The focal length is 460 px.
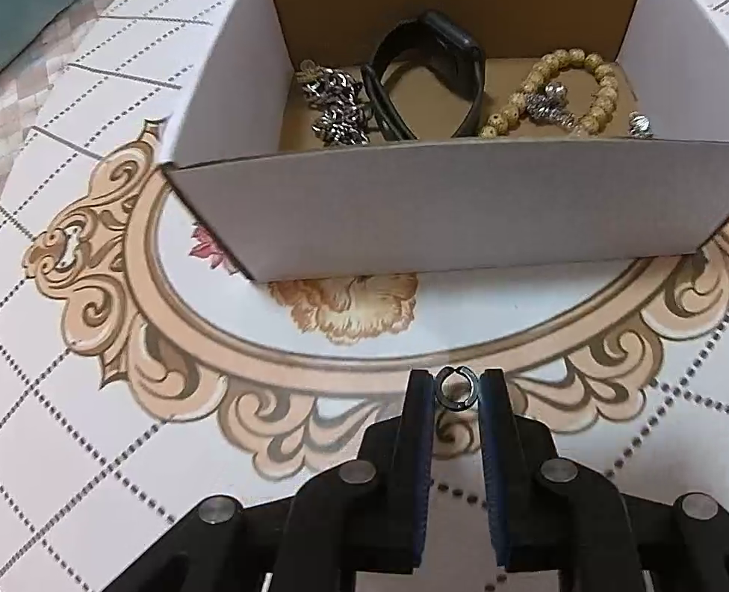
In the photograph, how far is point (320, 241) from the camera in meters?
0.14

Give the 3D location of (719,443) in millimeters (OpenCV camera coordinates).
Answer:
(119, 55, 117)

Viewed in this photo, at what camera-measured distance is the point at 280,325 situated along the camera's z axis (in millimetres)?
161

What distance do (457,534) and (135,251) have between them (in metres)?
0.17

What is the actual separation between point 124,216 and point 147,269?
3.6cm

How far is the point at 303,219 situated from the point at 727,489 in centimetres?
16.6

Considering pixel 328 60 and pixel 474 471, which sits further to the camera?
pixel 328 60

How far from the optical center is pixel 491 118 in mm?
169

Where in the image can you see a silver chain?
(335, 107)

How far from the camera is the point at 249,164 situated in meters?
0.10

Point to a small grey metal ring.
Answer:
(457,387)

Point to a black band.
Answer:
[427,74]

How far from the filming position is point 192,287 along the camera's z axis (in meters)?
0.17

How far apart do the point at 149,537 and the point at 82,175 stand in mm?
181

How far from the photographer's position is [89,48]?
26.9cm

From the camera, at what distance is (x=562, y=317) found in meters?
0.14

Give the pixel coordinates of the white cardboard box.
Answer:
[450, 212]

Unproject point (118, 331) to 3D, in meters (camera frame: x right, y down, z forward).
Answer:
(-0.103, 0.016, 0.171)

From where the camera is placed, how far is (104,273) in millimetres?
183

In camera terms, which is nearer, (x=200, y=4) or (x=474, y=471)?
(x=474, y=471)

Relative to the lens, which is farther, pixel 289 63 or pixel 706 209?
pixel 289 63

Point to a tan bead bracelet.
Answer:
(569,92)
